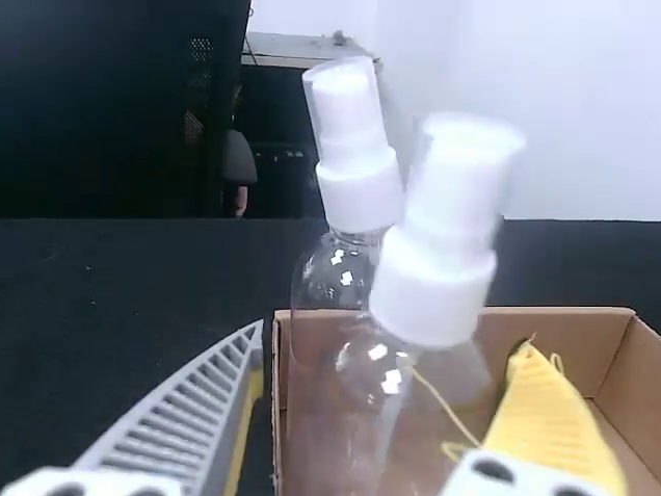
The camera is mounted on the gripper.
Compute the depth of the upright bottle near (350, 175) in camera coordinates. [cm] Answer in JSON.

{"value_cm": 12.2}

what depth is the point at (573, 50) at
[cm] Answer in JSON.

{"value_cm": 97.7}

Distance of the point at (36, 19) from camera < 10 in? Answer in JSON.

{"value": false}

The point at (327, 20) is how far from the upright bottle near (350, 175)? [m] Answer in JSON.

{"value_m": 1.859}

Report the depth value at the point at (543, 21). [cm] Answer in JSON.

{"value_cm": 106.3}

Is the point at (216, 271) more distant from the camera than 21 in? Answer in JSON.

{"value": false}

